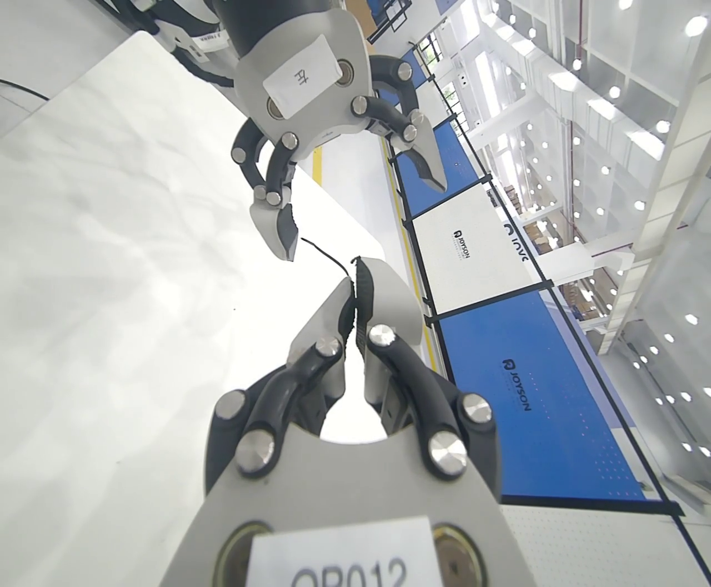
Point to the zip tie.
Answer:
(328,256)

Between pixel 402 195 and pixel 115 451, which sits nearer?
pixel 115 451

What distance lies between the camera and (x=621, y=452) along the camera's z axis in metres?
1.530

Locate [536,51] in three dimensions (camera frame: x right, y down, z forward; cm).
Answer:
(323.1, -421.4, 455.4)

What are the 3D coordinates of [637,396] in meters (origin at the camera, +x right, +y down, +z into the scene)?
(6.076, 2.500, 5.445)

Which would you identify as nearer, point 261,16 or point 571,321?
point 261,16

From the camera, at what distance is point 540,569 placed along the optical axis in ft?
4.711

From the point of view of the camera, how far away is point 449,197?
3084 millimetres

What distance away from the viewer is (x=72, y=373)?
16.4 cm

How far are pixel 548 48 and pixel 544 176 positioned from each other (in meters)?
2.237

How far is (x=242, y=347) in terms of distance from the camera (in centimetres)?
26.7

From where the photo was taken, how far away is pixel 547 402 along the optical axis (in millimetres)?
1837

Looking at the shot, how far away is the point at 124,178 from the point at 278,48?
0.211 meters

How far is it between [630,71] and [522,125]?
1867 millimetres

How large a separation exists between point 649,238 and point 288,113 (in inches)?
240.65

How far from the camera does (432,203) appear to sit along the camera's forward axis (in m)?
3.227

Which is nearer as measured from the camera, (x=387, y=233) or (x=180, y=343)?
(x=180, y=343)

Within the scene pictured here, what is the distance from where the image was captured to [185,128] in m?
0.309
